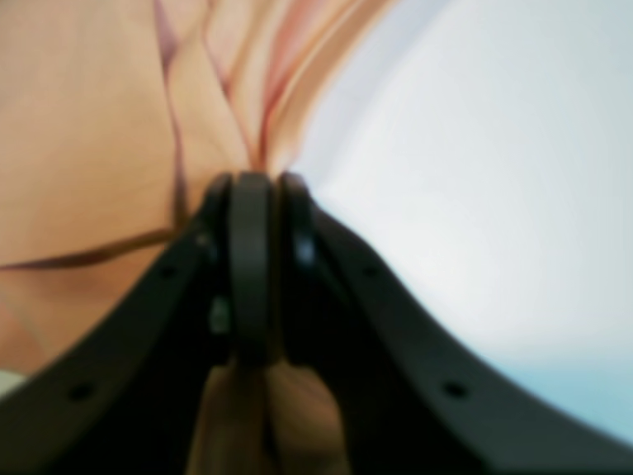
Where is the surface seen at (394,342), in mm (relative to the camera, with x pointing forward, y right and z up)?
(68, 11, -15)

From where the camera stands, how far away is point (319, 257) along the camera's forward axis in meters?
0.092

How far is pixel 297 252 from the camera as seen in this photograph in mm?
91

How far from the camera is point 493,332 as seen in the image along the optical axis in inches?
5.01

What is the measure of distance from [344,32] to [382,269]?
0.246 feet

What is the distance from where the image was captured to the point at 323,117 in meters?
0.129

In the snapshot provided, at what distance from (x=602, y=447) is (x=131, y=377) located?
0.056 meters

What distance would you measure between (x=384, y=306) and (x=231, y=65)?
0.284ft

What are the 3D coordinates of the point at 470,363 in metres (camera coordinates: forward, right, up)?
(0.065, 0.021, -0.017)

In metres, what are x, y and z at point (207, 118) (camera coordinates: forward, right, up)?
(0.126, -0.031, 0.034)

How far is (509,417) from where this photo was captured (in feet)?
0.183

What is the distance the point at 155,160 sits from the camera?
0.432 feet

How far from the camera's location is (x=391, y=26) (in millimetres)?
128

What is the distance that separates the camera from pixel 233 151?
12.4 cm

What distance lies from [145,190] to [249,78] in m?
0.045

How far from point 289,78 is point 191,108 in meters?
0.030

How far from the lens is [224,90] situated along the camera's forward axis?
12.7 cm

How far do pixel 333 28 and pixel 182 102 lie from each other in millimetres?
48
